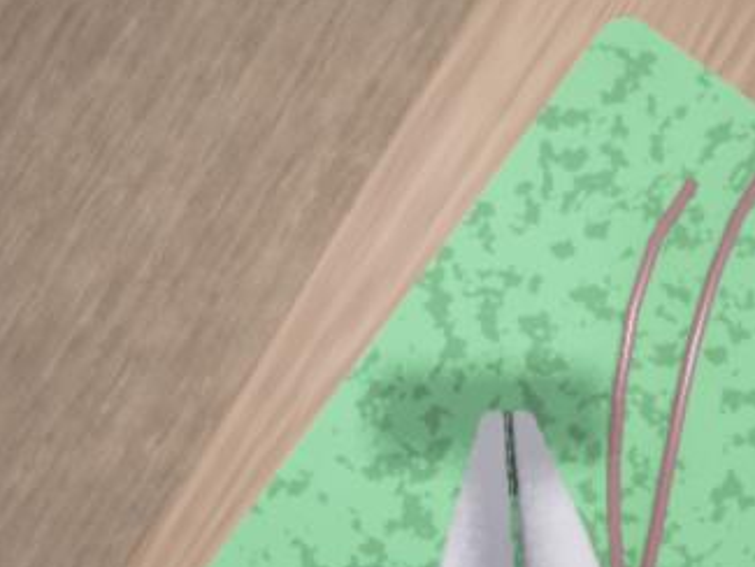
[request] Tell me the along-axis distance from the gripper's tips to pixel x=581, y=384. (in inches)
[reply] ~1.8 in.
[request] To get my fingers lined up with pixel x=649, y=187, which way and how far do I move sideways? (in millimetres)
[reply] Right 58 mm.
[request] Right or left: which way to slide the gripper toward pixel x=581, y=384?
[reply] Right.
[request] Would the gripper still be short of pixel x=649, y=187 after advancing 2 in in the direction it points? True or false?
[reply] True.
